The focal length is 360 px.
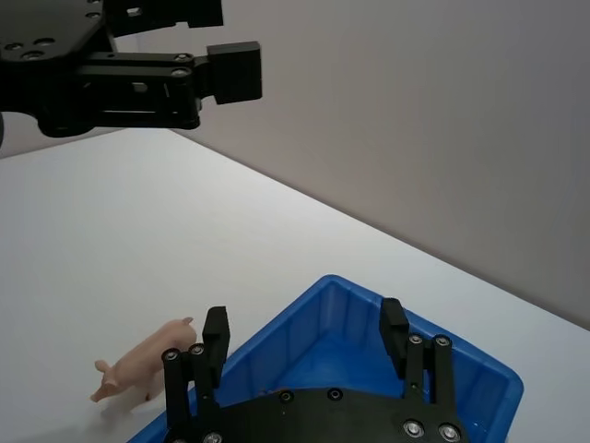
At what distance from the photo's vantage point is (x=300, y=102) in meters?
0.540

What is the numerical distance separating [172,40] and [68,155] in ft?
1.023

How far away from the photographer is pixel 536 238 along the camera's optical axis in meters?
0.386

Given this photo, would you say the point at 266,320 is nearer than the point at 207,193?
Yes

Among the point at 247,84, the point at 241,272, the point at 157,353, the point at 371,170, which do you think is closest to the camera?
the point at 247,84

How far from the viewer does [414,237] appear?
49.2 centimetres

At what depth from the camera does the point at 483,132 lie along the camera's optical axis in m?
0.383

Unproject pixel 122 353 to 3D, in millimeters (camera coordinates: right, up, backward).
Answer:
(-174, -134, -365)

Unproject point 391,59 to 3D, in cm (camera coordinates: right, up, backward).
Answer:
(11.4, 19.0, -42.2)

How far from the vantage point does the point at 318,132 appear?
539mm

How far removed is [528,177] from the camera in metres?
0.370

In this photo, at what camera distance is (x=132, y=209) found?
57.1 centimetres

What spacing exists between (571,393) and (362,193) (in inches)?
12.55

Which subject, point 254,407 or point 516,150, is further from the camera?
point 516,150

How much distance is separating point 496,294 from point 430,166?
0.551 ft

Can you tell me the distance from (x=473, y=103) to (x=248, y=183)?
1.217 feet

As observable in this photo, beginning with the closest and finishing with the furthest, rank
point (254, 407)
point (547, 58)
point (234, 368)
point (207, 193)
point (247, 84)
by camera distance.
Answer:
1. point (254, 407)
2. point (247, 84)
3. point (234, 368)
4. point (547, 58)
5. point (207, 193)

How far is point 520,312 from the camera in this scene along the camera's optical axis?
0.397m

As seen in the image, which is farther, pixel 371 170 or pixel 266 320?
pixel 371 170

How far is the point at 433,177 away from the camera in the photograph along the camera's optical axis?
44.2 cm

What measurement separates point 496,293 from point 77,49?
0.453m

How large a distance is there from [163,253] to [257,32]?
13.88 inches

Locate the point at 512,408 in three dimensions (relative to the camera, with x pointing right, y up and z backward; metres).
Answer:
(0.146, -0.125, -0.240)
